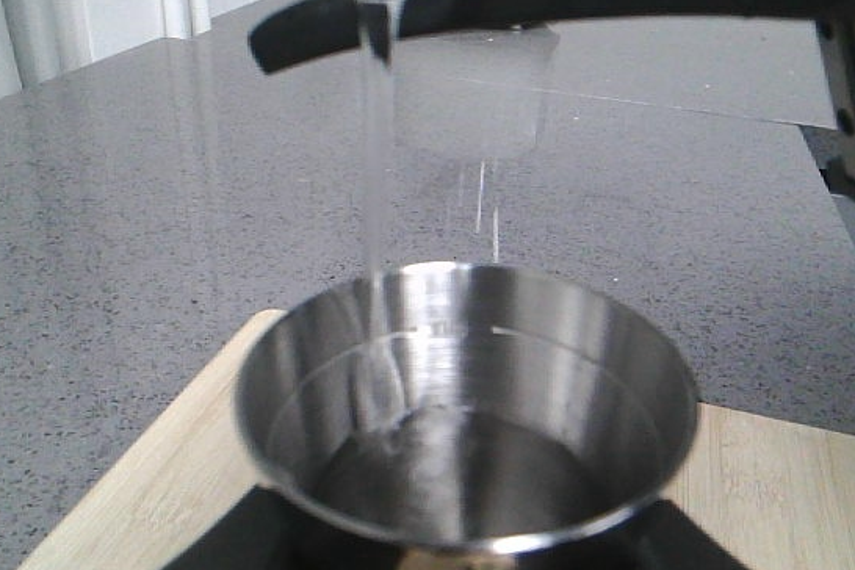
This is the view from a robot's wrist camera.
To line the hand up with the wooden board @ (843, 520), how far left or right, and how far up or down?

5.2 in to the right, 4.1 in down

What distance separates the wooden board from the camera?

10.3 in

